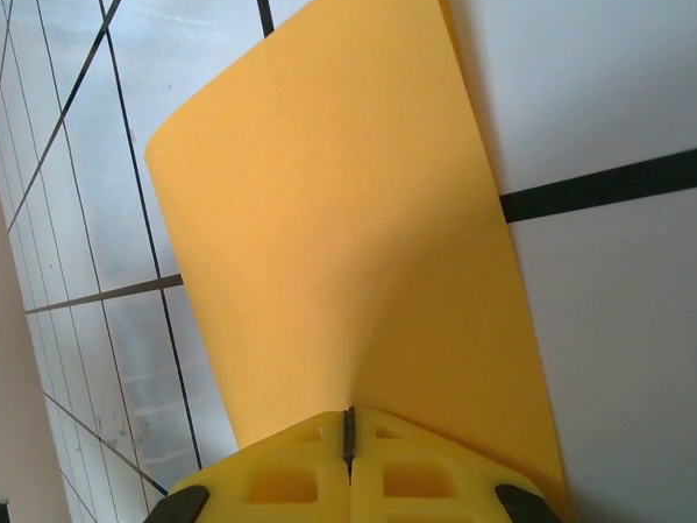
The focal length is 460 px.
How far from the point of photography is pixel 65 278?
0.321 m

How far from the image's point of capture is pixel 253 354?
0.408ft

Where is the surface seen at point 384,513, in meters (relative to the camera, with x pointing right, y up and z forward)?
(0.005, -0.032, 0.057)

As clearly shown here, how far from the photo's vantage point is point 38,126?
0.300m

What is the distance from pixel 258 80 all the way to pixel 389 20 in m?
0.037

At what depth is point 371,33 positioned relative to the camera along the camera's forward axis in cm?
7.4

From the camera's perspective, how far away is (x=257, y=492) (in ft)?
0.230

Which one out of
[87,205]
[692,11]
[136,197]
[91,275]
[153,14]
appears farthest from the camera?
[91,275]

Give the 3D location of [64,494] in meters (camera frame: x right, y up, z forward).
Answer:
(-0.374, -0.306, 0.589)

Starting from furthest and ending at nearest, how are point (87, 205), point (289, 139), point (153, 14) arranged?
point (87, 205), point (153, 14), point (289, 139)

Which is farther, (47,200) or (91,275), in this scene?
(47,200)

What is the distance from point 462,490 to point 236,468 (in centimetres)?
3.3

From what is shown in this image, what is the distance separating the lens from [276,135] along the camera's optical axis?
98 millimetres

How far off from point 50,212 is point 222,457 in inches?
10.01

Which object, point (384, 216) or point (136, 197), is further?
point (136, 197)

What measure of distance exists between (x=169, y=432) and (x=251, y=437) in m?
0.086

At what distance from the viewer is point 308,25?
0.278ft

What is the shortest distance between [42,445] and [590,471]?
0.700 meters

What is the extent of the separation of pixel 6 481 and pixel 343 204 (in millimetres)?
690

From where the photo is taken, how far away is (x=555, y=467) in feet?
0.215

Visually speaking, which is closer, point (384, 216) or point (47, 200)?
point (384, 216)

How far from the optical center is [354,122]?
8.1cm

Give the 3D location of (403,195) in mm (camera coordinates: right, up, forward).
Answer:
(9, 11, 76)
